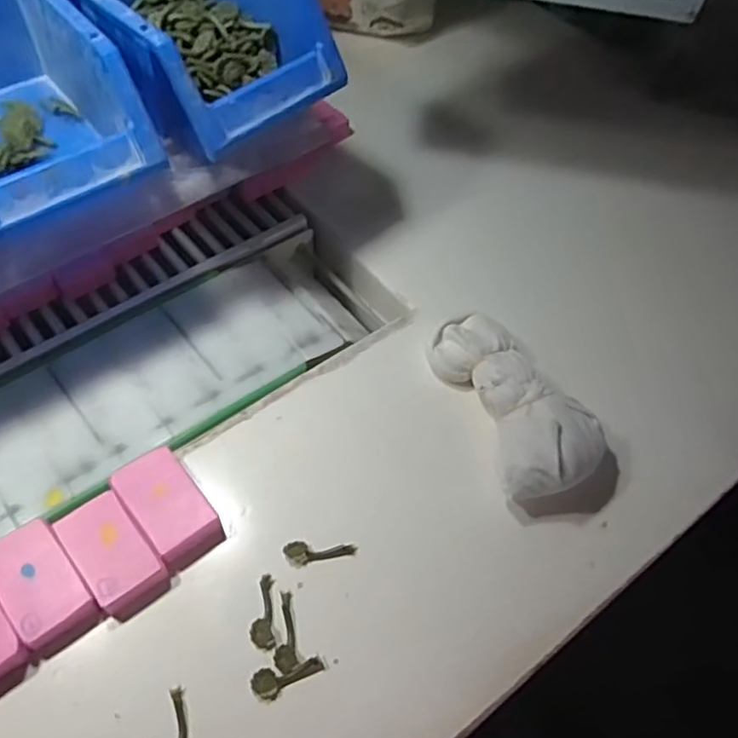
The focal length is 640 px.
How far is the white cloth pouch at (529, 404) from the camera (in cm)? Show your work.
Endpoints: (466, 315), (575, 499)
Real size ~ 15.3 cm
Size in the image = sqrt((575 - 466)**2 + (499 - 315)**2) = 214 px
Depth = focal length * real size / size in the image = 640 * 15.3 / 214 = 45.8 cm
